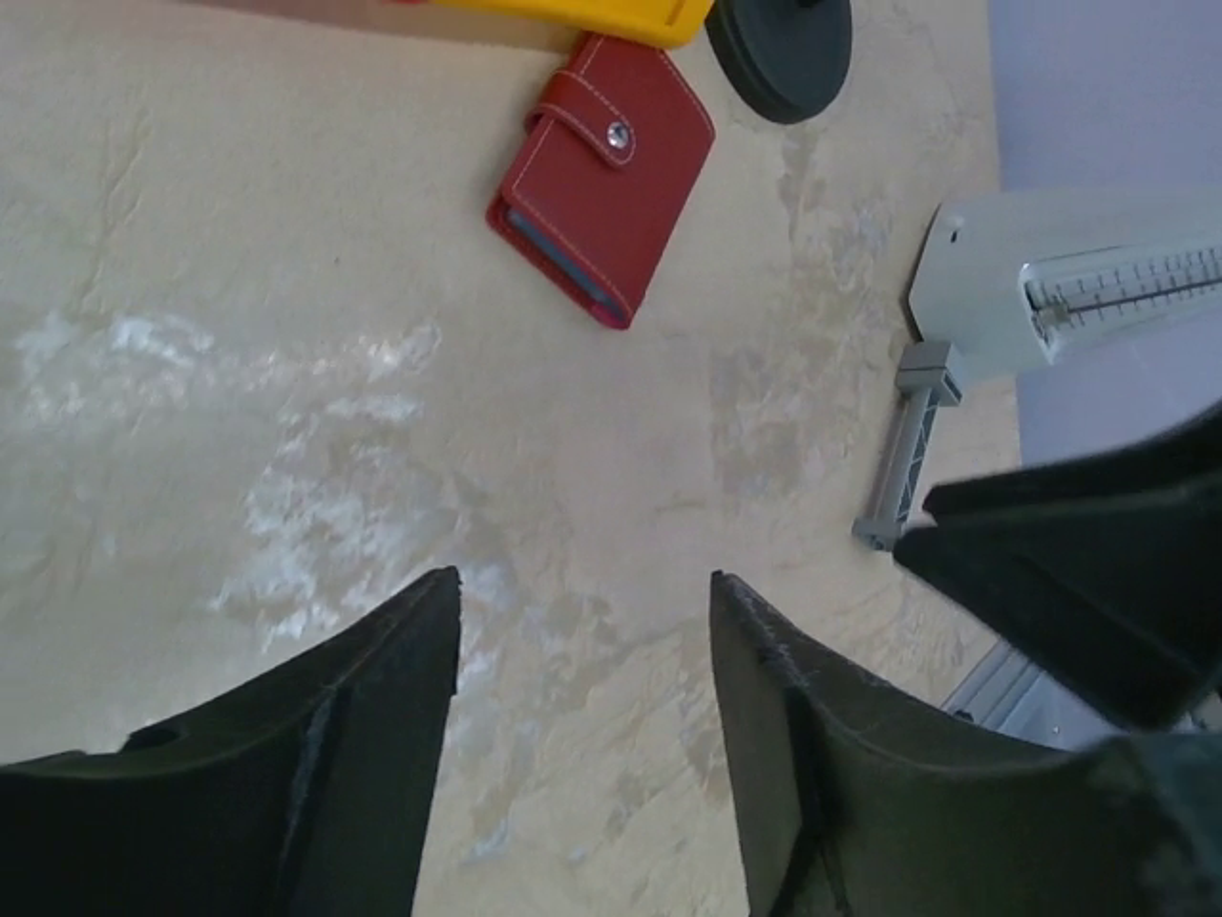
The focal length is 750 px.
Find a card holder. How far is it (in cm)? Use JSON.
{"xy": [596, 190], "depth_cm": 28.3}
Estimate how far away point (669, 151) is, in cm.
30.9
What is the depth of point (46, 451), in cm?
18.8
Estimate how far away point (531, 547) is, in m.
0.293
